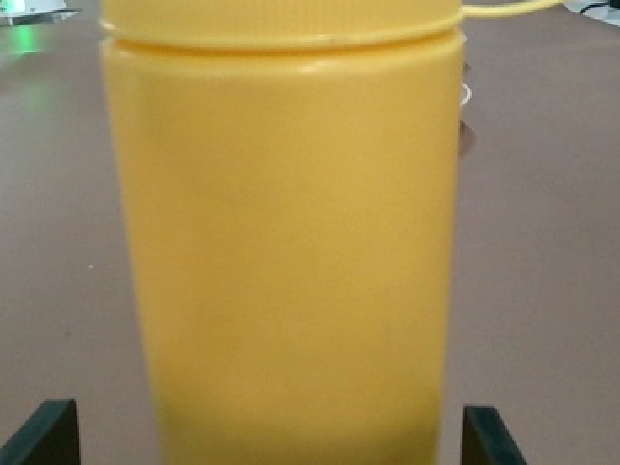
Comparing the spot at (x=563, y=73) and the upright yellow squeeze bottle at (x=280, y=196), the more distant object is the spot at (x=563, y=73).
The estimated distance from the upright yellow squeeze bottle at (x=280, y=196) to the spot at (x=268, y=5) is 2.7 centimetres.
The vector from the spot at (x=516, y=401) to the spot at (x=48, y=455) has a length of 16.1 centimetres.
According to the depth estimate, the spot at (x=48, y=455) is 13.7 centimetres from the camera.
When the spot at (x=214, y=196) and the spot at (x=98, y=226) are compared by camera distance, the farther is the spot at (x=98, y=226).
